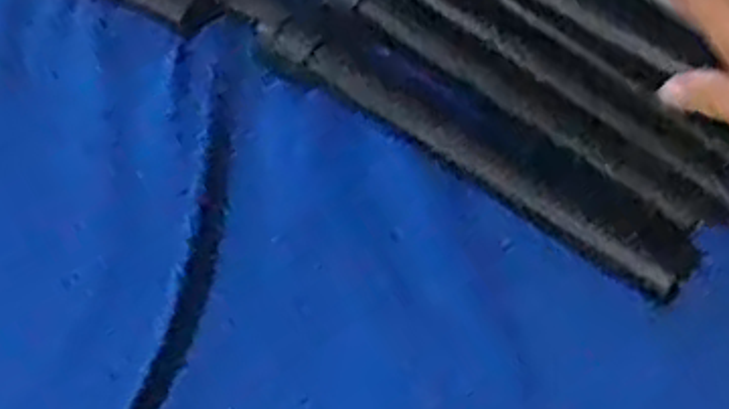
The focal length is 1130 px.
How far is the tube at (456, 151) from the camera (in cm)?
54.2
